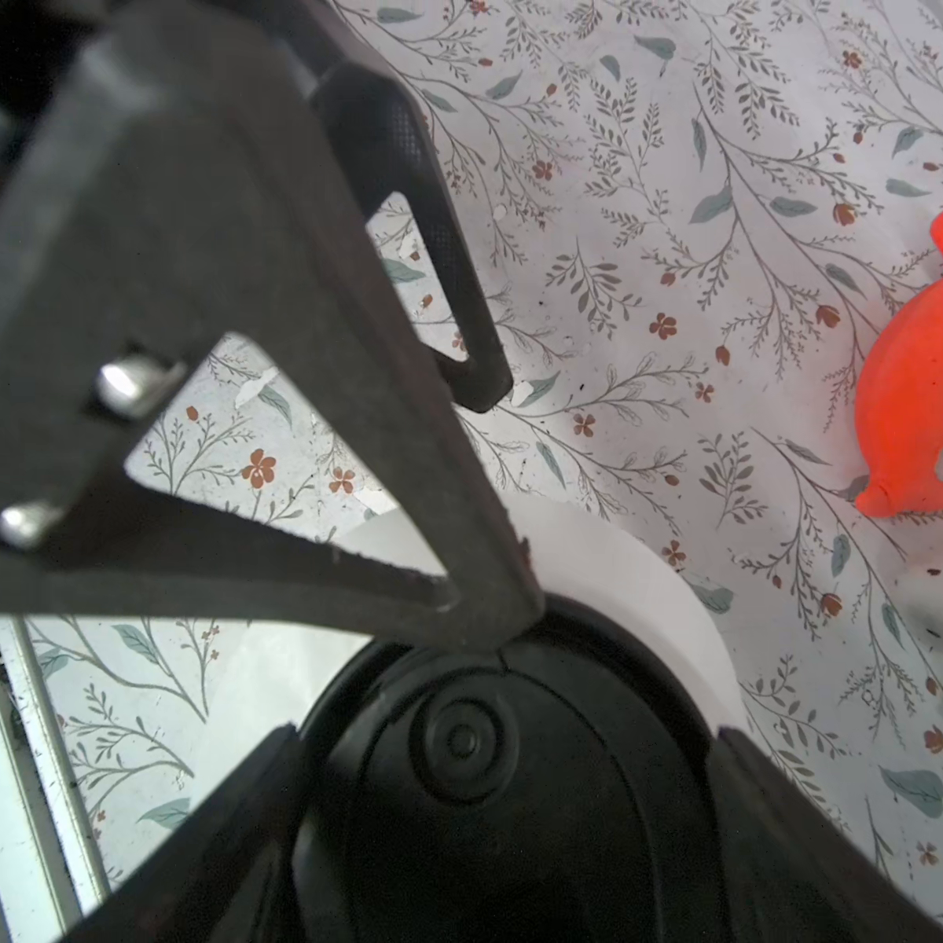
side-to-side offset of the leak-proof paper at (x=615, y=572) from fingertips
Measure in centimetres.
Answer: My estimate is 2.2 cm right.
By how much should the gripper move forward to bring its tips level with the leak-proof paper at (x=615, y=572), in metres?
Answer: 0.029 m.
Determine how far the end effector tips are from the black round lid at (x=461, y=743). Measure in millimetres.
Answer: The black round lid at (x=461, y=743) is 14 mm away.
